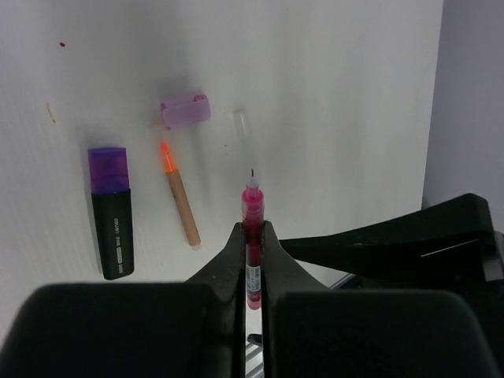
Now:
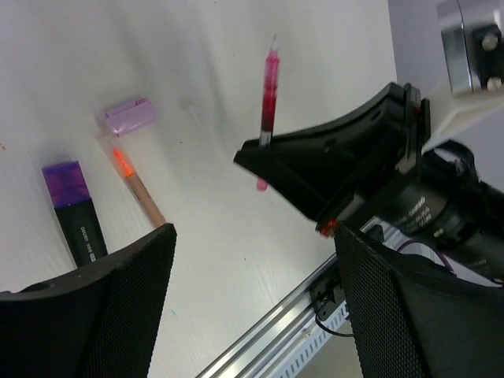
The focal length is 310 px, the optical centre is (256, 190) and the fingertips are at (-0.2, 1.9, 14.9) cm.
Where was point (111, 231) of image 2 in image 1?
[141, 227]
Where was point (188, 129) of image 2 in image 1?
[235, 135]
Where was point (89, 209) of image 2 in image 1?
[125, 200]
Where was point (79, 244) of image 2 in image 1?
[109, 236]
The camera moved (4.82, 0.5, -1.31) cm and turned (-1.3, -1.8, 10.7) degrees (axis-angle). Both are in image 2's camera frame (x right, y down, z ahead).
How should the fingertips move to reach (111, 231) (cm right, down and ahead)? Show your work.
In image 1: (141, 227)
Lens distortion: small
Corrected for the turn = (141, 227) rotated by (1.3, 1.8, -10.7) degrees = (160, 239)
Disparity in x = 160 - 111 = 49 px
Pixels from centre = 160 - 256 = -96 px
Depth = (focal length * move right - pixels from centre * move ahead) / disparity = (310 * 4.82 - (-96) * (-1.31)) / 49 = (1494.2 - 125.76) / 49 = 1368.44 / 49 = 27.9 cm
Right of the camera = (x - centre x) * depth / focal length = (111 - 256) * 27.9 / 310 = -13.1 cm
Down from the camera = (y - centre y) * depth / focal length = (231 - 190) * 27.9 / 310 = 3.7 cm
From the fingertips = (right, down, depth) - fingertips = (-13.1, 3.7, 27.9) - (-0.2, 1.9, 14.9) = (-12.9, 1.8, 13.0) cm
Between the fingers? no
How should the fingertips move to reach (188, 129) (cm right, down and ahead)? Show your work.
In image 1: (235, 135)
Lens distortion: small
Corrected for the turn = (235, 135) rotated by (1.3, 1.8, -10.7) degrees = (234, 132)
Disparity in x = 234 - 188 = 46 px
Pixels from centre = 234 - 256 = -22 px
Depth = (focal length * move right - pixels from centre * move ahead) / disparity = (310 * 4.82 - (-22) * (-1.31)) / 46 = (1494.2 - 28.82) / 46 = 1465.38 / 46 = 31.9 cm
Right of the camera = (x - centre x) * depth / focal length = (188 - 256) * 31.9 / 310 = -7.0 cm
Down from the camera = (y - centre y) * depth / focal length = (129 - 190) * 31.9 / 310 = -6.3 cm
From the fingertips = (right, down, depth) - fingertips = (-7.0, -6.3, 31.9) - (-0.2, 1.9, 14.9) = (-6.8, -8.2, 17.0) cm
Between the fingers? no
